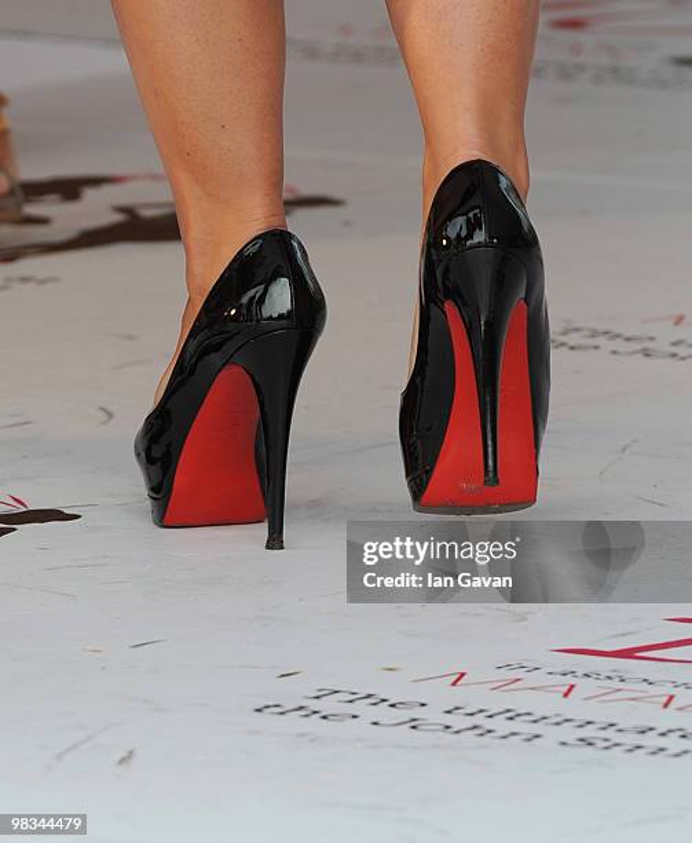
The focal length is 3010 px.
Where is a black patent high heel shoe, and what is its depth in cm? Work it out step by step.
Pixel: (476, 350)
Endpoints: (471, 513), (484, 163)
Span in the image = √((484 - 471)² + (513 - 163)²) = 350 px
True span ≈ 21.0 cm
Depth = focal length × true span / span in the image = 3010 × 21.0 / 350 = 180.6 cm
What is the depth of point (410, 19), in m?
1.841
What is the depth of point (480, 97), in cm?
182.4
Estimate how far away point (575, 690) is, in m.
1.593
